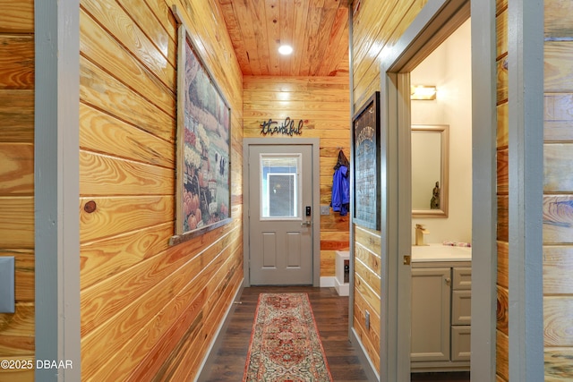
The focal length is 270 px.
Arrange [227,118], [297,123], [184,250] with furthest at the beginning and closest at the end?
[297,123]
[227,118]
[184,250]

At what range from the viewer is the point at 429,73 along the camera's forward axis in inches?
101

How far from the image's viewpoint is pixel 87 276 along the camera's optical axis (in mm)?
741

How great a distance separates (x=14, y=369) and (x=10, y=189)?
0.44 metres

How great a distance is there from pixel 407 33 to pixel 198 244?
1736 millimetres

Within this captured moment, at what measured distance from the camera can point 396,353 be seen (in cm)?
162

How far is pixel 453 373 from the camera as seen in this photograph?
200cm

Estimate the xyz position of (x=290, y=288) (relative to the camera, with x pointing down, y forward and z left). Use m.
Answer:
(1.42, 3.88, -0.06)

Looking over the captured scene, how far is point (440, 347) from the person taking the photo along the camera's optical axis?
1.93 m

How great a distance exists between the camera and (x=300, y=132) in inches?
156

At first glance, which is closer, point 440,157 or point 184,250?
point 184,250

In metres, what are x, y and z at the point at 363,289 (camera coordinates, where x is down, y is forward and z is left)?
(0.79, 2.14, -0.62)

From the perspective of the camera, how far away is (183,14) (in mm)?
1538

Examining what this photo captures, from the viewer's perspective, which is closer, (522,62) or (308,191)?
(522,62)

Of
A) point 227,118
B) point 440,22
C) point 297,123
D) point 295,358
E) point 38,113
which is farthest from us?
point 297,123

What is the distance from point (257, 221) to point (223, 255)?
138cm

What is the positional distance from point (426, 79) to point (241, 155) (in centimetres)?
242

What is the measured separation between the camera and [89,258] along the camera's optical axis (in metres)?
0.75

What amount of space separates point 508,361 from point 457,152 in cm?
206

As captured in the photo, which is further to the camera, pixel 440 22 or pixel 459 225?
pixel 459 225

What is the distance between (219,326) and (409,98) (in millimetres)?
2403

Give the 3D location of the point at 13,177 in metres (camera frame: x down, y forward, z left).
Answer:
(-0.03, 0.65, 0.66)

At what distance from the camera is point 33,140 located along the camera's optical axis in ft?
2.10
